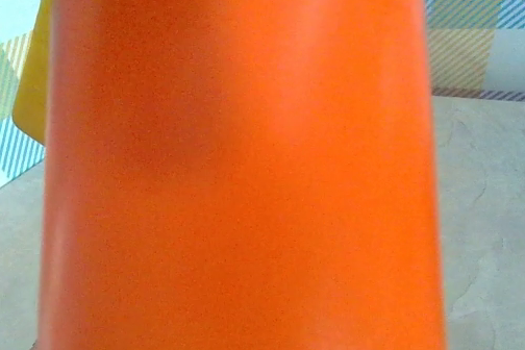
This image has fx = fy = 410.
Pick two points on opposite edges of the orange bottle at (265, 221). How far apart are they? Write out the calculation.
True span ≈ 5.3 cm
Edges: (45, 221), (435, 221)
Span in pixels = 435 - 45 = 390 px
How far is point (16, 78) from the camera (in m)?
0.57
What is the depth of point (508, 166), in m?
0.45
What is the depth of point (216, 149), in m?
0.05
